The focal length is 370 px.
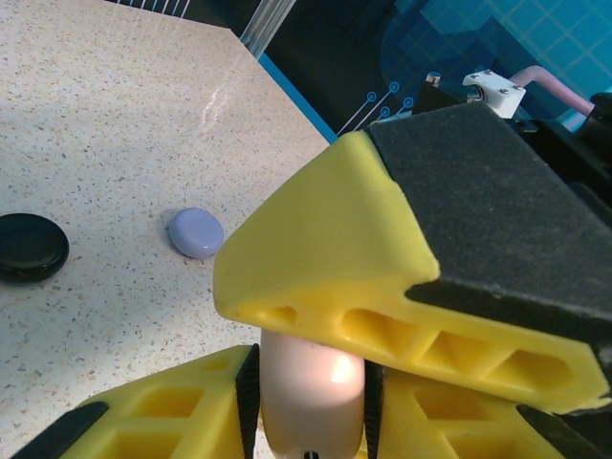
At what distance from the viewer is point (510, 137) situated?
6.8 cm

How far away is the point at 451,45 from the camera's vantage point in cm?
57.4

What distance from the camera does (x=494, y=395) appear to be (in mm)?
64

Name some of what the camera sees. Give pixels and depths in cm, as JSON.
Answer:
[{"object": "pink charging case", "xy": [314, 375], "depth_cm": 7.0}]

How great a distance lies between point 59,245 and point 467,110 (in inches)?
10.35

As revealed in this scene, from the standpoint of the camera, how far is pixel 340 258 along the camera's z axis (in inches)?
2.01

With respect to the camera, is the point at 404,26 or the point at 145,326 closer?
the point at 145,326

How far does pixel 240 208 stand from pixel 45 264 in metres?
0.202

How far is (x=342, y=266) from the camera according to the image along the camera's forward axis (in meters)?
0.050

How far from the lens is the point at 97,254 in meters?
0.278

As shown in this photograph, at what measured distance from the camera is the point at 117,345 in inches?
9.78

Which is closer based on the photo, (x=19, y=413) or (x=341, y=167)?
(x=341, y=167)

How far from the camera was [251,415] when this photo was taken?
83 millimetres

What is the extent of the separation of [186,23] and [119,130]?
32.9cm

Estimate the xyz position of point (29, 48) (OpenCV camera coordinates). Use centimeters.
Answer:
(-27.0, -17.6, 35.9)

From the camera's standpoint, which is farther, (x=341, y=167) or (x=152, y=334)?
(x=152, y=334)

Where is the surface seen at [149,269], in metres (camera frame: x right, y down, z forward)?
(-0.125, 0.032, 0.297)

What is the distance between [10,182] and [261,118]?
351 millimetres
